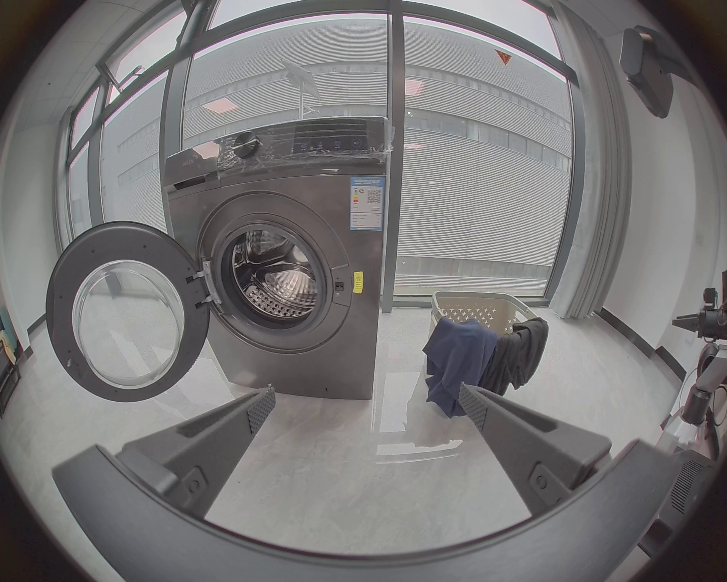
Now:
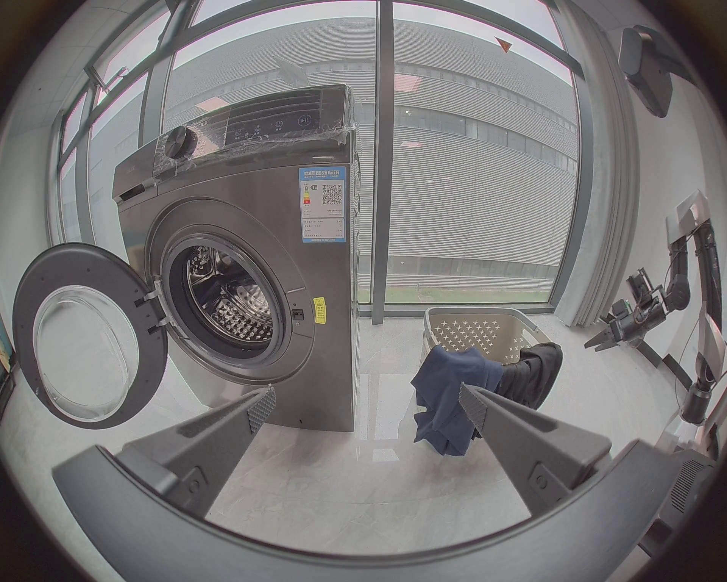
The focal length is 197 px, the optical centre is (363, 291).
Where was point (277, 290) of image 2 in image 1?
[324, 266]
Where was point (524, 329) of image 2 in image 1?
[517, 311]
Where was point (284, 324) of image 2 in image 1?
[326, 295]
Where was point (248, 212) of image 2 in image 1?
[308, 205]
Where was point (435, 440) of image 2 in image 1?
[444, 402]
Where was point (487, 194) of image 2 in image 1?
[485, 197]
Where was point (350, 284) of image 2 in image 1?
[382, 262]
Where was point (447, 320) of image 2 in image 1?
[450, 303]
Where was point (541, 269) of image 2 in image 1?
[539, 269]
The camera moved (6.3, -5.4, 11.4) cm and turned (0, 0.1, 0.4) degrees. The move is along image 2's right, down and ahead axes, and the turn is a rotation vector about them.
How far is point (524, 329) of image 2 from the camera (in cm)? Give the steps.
Match in image 1: (517, 311)
Lens distortion: too large to triangulate
Depth by eye ≈ 54.4 cm
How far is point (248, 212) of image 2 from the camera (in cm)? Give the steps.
Match in image 1: (308, 205)
Lens distortion: too large to triangulate
Depth by eye ≈ 26.8 cm
